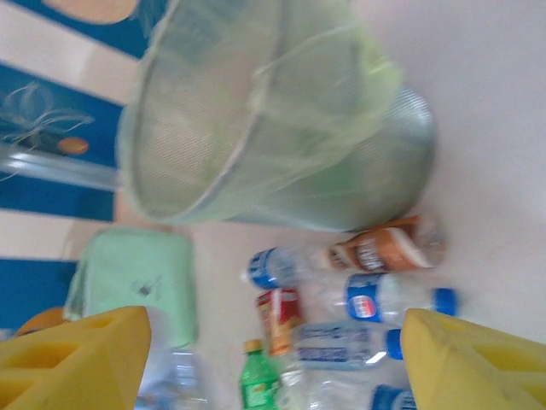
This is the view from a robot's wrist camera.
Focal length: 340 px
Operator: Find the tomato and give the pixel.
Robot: can't see any tomato
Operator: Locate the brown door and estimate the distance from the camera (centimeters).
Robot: not in view
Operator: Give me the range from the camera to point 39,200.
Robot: approximately 78.7 cm
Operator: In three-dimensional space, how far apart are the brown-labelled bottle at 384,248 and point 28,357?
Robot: approximately 34.8 cm
